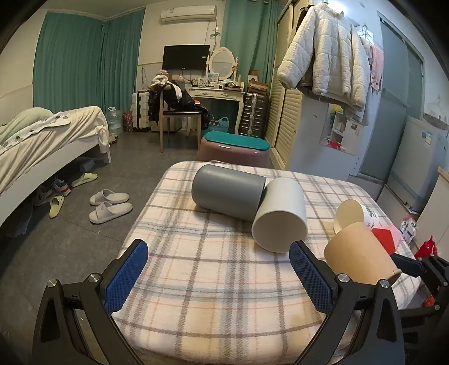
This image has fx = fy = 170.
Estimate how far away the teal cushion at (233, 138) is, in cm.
80.8
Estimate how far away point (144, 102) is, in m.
2.148
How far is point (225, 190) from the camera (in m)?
0.238
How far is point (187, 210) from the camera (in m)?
0.272
